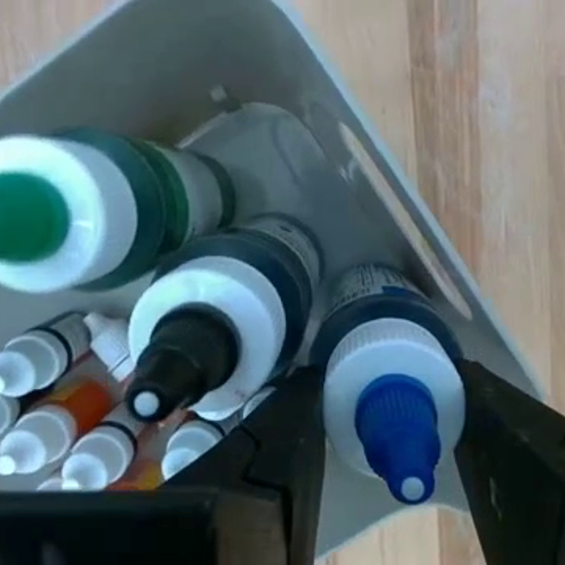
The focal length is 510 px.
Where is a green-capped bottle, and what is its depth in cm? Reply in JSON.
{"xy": [27, 212], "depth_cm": 8.7}
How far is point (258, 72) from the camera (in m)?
0.159
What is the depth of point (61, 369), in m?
0.165
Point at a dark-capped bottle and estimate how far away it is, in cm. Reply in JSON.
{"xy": [198, 339], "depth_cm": 9.7}
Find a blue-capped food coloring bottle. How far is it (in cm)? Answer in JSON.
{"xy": [390, 411], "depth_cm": 8.2}
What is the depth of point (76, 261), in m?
0.095
